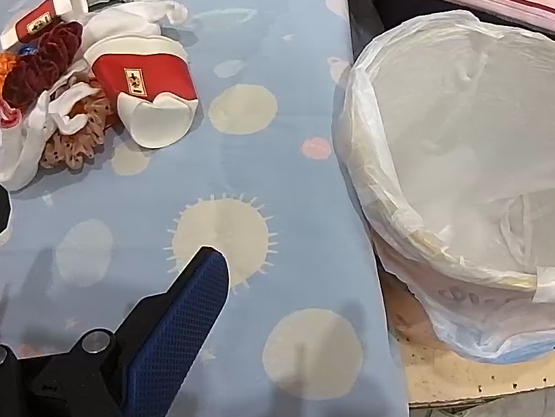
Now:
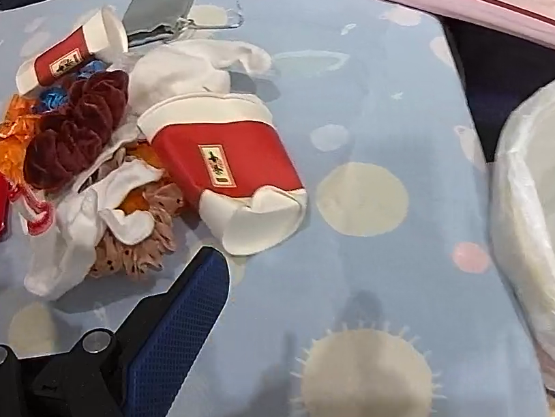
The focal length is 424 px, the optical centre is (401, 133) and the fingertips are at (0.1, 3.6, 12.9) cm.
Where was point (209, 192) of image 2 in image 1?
[124, 94]
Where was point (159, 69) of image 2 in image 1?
[107, 24]
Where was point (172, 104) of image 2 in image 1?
[109, 41]
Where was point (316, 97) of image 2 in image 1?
[225, 41]
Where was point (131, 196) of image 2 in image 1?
[75, 107]
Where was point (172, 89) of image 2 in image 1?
[114, 36]
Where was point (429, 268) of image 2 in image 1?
[283, 155]
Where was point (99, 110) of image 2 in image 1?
[58, 47]
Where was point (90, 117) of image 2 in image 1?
[51, 52]
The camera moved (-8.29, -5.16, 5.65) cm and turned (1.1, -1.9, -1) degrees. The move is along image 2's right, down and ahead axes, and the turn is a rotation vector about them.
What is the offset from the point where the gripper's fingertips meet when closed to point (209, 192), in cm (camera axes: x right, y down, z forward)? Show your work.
Match in image 1: (124, 94)
Lens distortion: too large to triangulate
Depth ≈ 18.1 cm
Right of the camera ≈ -8.9 cm
Down from the camera ≈ 2.7 cm
From the fingertips = (right, down, depth) - fingertips = (-8.9, 2.7, 18.1) - (0.1, 3.6, 12.9) = (-9.0, -0.9, 5.2) cm
Would closing now pinch that exact spot? no
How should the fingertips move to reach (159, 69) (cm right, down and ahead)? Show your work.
Match in image 1: (107, 24)
Lens distortion: too large to triangulate
Depth ≈ 24.9 cm
Right of the camera ≈ -16.2 cm
Down from the camera ≈ -4.3 cm
From the fingertips = (right, down, depth) - fingertips = (-16.2, -4.3, 24.9) - (0.1, 3.6, 12.9) = (-16.3, -7.9, 12.0) cm
Would closing now pinch that exact spot? no
